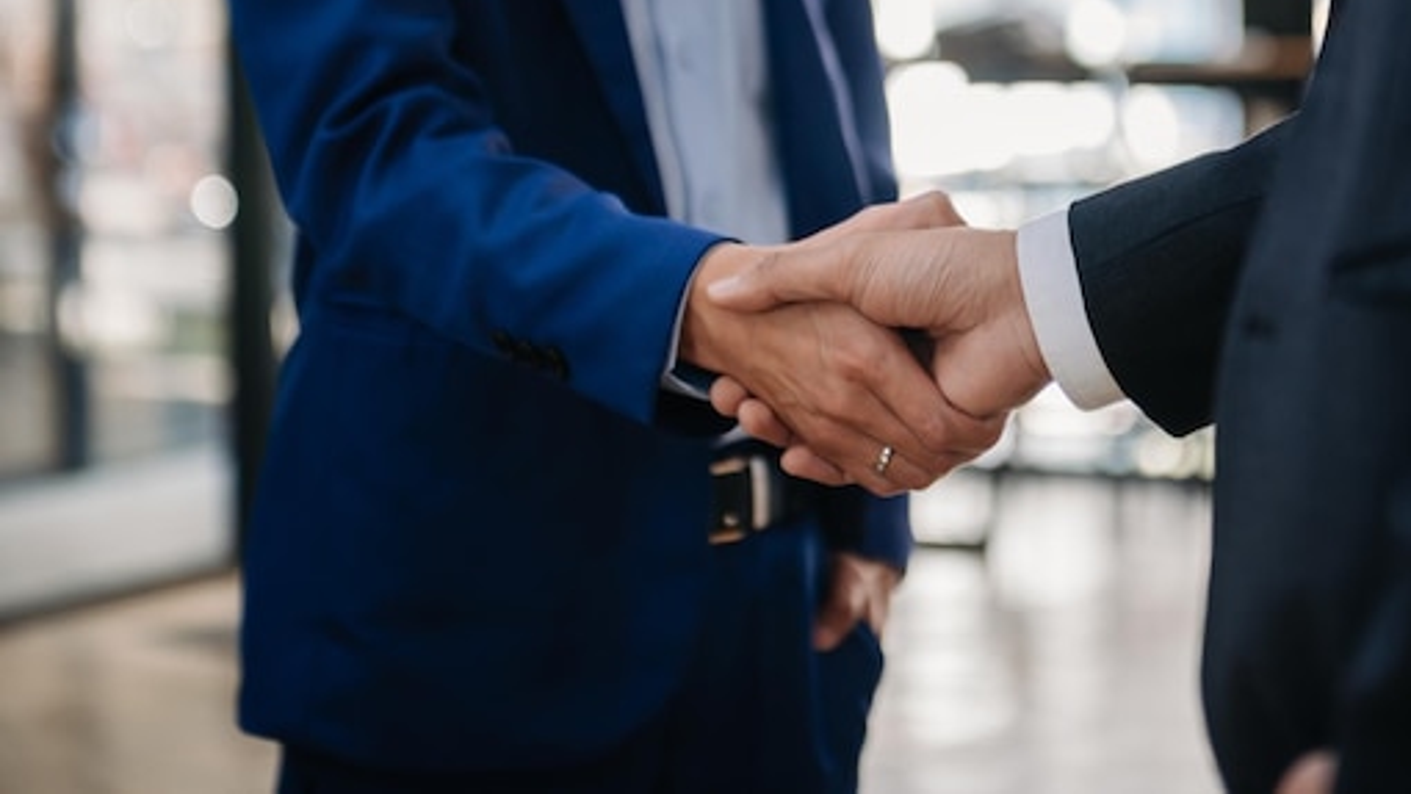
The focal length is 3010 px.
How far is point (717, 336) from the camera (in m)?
1.389
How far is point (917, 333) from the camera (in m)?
1.449
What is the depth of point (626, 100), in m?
1.434
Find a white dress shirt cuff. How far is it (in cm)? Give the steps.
Position in the image: (1061, 314)
Endpoints: (1036, 219), (1091, 408)
Span in pixels = √((1091 - 1036)² + (408 - 219)²) = 197 px
True span ≈ 9.0 cm
Distance = focal length · true span / span in pixels = 3010 · 9.0 / 197 = 137.5 cm
